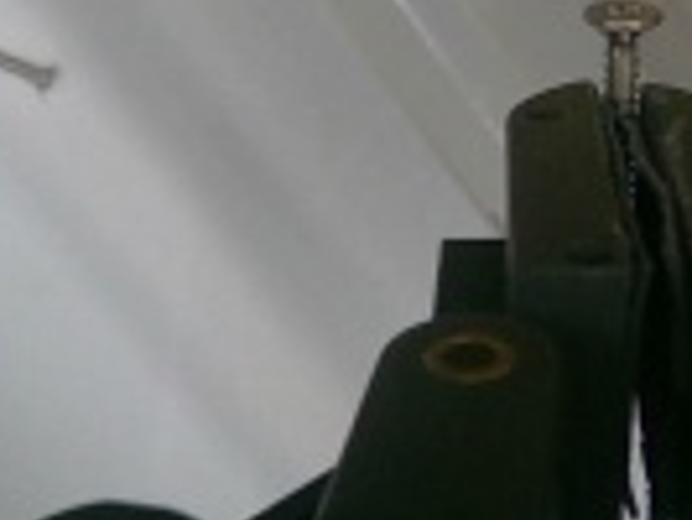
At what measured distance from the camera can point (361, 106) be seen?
312mm

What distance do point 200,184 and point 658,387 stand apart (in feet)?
0.781

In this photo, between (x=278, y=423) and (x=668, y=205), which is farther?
(x=278, y=423)

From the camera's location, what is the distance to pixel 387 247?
318 mm

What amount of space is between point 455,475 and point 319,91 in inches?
9.99

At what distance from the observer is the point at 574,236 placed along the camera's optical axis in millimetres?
85

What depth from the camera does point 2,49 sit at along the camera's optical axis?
31.1 cm

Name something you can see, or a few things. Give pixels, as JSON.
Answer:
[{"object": "small screw", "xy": [621, 18]}]

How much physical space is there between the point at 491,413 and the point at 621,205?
0.032 meters

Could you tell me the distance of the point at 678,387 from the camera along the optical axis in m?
0.084

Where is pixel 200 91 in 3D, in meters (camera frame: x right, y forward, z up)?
(-0.038, 0.312, 0.046)

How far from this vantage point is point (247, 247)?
31.9 cm

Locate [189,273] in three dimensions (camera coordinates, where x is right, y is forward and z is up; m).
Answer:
(-0.041, 0.320, -0.003)

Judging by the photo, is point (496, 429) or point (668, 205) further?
point (668, 205)

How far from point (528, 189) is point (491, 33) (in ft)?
0.729

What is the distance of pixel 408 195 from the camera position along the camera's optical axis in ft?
1.035

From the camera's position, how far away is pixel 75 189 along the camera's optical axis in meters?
0.317

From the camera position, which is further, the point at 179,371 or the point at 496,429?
the point at 179,371
